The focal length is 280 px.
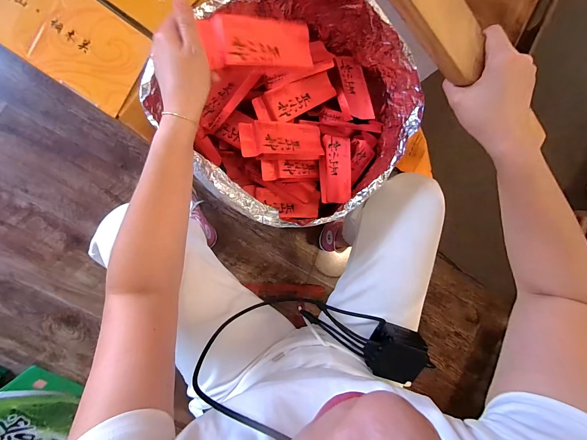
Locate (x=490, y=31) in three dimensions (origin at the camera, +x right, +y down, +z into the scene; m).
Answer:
(0.206, -0.197, 0.288)

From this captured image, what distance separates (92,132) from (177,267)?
66.6 centimetres

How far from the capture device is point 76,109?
753mm

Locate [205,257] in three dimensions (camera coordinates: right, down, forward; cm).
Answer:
(-13.9, 5.9, 43.6)

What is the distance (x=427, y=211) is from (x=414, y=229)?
0.036m

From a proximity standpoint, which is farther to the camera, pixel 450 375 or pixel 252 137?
pixel 450 375

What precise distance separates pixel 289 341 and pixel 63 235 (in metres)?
0.699

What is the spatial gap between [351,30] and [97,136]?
71.5cm

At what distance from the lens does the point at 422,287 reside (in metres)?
0.482

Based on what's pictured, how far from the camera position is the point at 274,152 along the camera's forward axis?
0.420 metres

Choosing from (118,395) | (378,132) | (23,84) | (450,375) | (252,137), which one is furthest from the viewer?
(450,375)

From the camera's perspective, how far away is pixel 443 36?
269 millimetres

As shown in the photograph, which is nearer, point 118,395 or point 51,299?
point 118,395

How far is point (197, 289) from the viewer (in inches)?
15.59

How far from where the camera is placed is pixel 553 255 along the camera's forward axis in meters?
0.306

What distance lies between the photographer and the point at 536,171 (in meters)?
0.295

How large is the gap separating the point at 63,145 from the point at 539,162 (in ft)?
3.281

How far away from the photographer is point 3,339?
2.351 ft

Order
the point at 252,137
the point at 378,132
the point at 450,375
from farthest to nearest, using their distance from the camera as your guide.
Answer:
the point at 450,375
the point at 378,132
the point at 252,137

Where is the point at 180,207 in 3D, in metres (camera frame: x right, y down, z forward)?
(-0.132, -0.014, 0.320)

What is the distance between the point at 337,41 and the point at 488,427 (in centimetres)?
56.5

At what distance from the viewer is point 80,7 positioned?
1.520 ft

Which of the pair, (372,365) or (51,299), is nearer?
(372,365)
